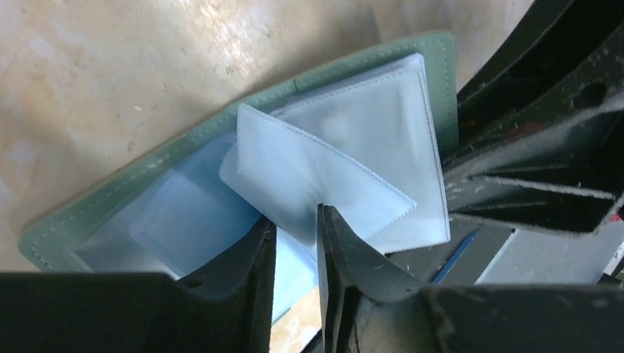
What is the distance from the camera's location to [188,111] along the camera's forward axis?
0.120 m

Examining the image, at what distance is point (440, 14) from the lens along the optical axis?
177mm

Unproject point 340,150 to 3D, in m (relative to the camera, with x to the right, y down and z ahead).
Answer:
(0.011, -0.010, 0.138)

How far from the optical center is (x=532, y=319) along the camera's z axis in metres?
0.034

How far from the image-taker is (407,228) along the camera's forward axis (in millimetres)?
154

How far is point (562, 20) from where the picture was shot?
4.96 inches

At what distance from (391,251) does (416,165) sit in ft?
0.151

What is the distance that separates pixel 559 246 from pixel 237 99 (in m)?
0.435

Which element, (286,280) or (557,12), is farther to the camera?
(286,280)

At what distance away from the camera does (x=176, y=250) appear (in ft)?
0.421

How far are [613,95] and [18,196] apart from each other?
172 millimetres

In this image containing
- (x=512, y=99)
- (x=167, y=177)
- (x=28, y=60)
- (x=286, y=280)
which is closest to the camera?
(x=28, y=60)

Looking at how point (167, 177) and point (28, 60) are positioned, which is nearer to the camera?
point (28, 60)

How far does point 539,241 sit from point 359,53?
0.334 m

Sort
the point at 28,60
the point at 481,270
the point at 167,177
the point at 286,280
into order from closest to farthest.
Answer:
the point at 28,60, the point at 167,177, the point at 286,280, the point at 481,270

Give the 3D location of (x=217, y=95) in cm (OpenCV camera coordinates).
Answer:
(-3.3, -2.8, 12.4)

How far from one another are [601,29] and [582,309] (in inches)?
5.42

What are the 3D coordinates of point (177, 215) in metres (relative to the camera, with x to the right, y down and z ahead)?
(-0.047, 0.013, 0.124)

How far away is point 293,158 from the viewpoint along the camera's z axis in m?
0.133

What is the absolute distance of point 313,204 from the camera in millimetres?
144

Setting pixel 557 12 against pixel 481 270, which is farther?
pixel 481 270

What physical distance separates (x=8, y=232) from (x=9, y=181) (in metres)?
0.016

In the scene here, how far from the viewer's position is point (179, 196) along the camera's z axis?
12.2 centimetres
